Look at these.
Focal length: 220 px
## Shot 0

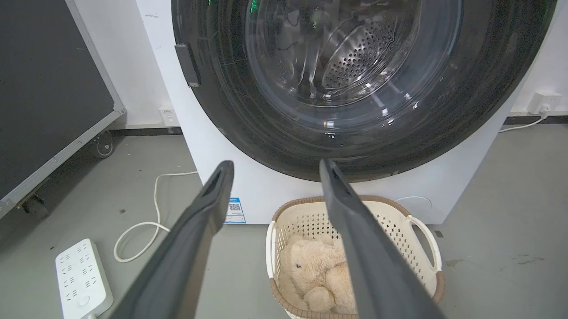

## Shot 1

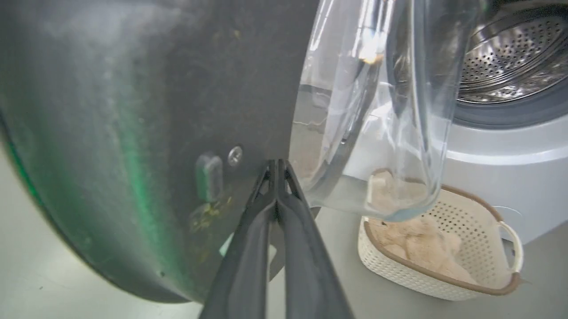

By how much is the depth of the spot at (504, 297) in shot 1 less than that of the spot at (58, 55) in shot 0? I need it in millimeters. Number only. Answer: 254
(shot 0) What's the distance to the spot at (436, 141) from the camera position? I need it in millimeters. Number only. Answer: 355
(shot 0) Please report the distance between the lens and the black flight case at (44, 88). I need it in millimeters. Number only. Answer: 687
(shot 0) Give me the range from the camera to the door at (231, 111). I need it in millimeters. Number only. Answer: 364
